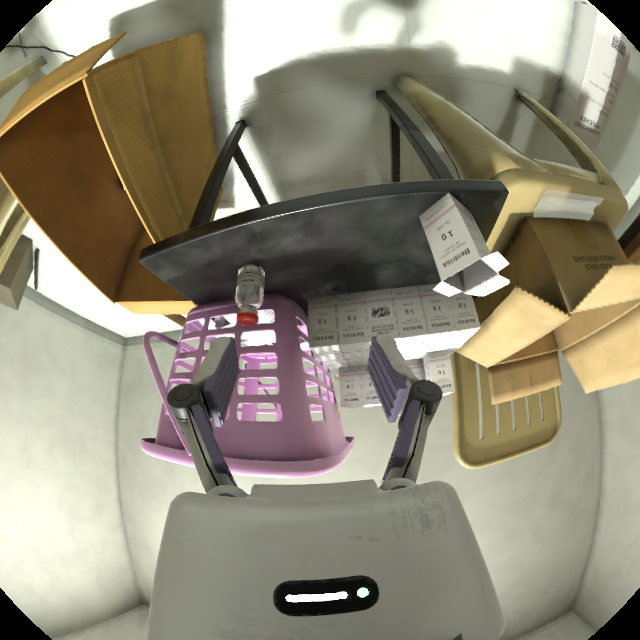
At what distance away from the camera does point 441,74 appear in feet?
1.039

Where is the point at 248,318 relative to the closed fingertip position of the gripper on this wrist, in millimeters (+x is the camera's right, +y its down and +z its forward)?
(-60, -25, 102)

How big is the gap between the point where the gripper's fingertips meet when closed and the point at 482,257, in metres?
0.136

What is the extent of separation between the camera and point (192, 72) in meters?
0.251

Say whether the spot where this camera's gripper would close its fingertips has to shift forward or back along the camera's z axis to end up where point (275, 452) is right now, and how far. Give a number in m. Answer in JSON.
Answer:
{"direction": "forward", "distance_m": 0.079}

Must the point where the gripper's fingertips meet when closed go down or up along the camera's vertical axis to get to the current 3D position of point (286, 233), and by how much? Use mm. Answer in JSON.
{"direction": "up", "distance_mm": 100}

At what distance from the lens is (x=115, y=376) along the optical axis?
61.56 inches

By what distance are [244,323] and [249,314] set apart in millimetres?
18

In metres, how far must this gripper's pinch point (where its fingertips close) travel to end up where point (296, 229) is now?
0.129

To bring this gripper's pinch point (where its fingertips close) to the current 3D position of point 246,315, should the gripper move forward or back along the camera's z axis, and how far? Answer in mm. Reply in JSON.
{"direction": "forward", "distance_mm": 99}

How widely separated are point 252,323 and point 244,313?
0.018 m

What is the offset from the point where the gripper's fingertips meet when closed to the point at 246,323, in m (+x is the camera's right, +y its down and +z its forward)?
(-0.066, -0.020, 0.113)

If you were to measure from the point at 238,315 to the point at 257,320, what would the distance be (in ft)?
0.064

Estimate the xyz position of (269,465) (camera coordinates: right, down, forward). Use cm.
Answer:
(-4.4, 12.8, 19.2)

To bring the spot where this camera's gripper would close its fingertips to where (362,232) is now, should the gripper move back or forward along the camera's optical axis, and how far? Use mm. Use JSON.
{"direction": "forward", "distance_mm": 83}

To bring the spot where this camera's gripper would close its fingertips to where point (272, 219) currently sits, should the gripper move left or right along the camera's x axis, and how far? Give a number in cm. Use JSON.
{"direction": "left", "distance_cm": 3.1}

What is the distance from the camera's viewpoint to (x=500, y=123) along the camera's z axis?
395 millimetres

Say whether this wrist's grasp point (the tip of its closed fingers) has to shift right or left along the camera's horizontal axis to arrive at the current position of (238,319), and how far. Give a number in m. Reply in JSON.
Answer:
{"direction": "left", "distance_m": 0.071}

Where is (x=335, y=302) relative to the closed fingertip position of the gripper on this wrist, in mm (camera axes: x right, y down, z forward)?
(29, -46, 192)

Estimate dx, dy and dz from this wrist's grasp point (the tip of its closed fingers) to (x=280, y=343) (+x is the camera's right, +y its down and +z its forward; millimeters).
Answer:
(-35, 3, 139)
